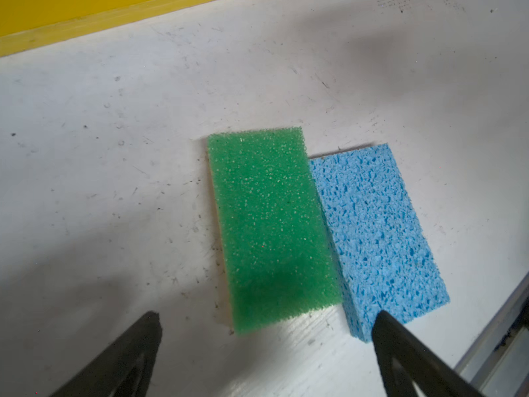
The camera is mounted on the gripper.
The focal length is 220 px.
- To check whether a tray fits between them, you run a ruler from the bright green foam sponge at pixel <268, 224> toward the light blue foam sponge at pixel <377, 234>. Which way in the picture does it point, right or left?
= right
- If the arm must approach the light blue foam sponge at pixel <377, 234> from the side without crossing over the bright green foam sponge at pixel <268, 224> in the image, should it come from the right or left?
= right
